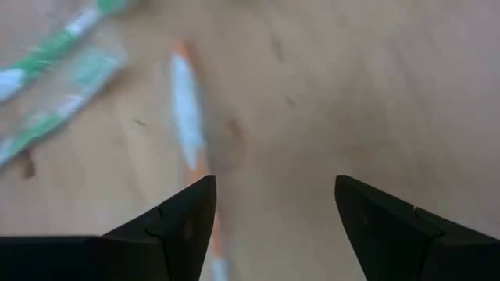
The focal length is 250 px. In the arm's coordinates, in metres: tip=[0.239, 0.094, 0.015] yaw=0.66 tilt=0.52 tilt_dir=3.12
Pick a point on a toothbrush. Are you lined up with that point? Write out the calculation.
Toothbrush: at (21, 73)
Spot straight below the gripper: (283, 179)
Offset right in the picture ≈ -0.191 m
Offset up in the picture ≈ 0.064 m
Picture right, in the arm's axes = (cos(yaw), sin(yaw)) = (cos(0.66), sin(0.66)) = (0.790, 0.613)
Picture up, in the arm's axes = (-sin(yaw), cos(yaw)) = (-0.613, 0.790)
Move = offset right × picture right + offset up × picture up = -0.191 × (0.790, 0.613) + 0.064 × (-0.613, 0.790) = (-0.190, -0.067) m
Target = tip + move = (0.239, 0.094) + (-0.190, -0.067) = (0.049, 0.027) m
Length of the move = √((-0.190)² + (-0.067)²) = 0.201 m
Lined up (within 0.02 m)? 0.201 ≥ 0.02, so no
